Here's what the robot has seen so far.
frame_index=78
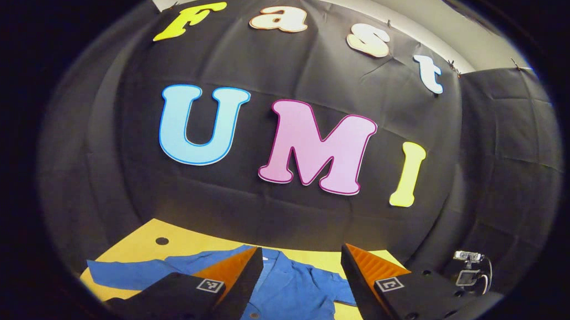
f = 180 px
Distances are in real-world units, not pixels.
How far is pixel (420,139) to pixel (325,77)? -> Roughly 20.4 inches.
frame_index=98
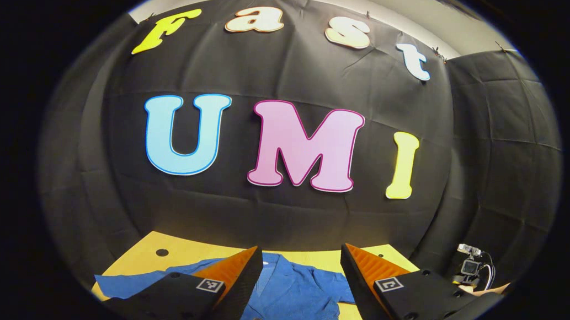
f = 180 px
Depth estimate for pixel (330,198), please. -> Roughly 24.1 inches.
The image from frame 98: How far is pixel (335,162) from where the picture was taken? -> Roughly 23.4 inches.
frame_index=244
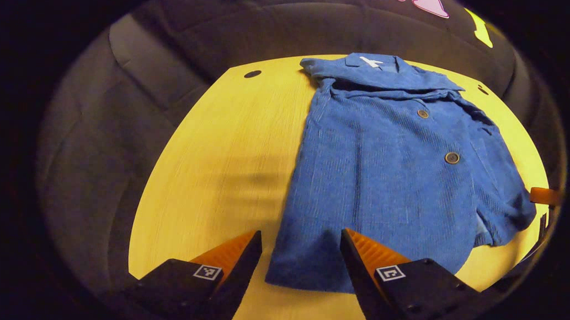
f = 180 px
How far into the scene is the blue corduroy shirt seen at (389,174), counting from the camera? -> Roughly 7.7 inches.
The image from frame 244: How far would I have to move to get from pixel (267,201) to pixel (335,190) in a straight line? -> Roughly 3.3 inches.
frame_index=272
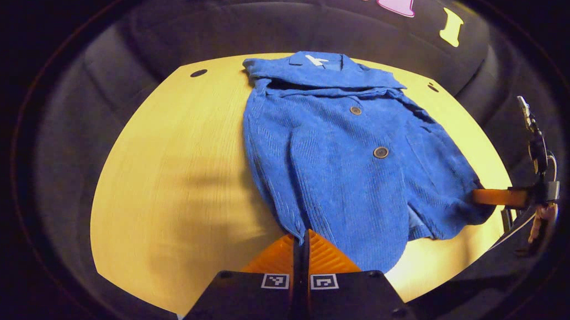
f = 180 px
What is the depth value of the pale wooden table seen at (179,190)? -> Roughly 8.5 inches.
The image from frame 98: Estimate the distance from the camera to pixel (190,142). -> Roughly 21.2 inches.
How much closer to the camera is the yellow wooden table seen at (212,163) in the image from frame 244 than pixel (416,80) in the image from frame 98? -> 13.1 inches.
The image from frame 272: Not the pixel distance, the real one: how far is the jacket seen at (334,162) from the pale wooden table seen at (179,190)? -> Roughly 8.7 inches.
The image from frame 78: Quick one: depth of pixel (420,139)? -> Roughly 24.5 inches.
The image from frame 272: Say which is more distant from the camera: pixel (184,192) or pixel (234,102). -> Pixel (234,102).
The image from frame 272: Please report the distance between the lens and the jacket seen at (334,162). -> Roughly 8.9 inches.
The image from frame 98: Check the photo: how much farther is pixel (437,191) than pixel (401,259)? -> Roughly 6.2 inches.
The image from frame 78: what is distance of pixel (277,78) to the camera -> Roughly 21.9 inches.
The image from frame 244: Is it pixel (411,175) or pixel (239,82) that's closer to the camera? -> Pixel (411,175).
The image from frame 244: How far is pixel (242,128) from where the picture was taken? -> Roughly 12.5 inches.
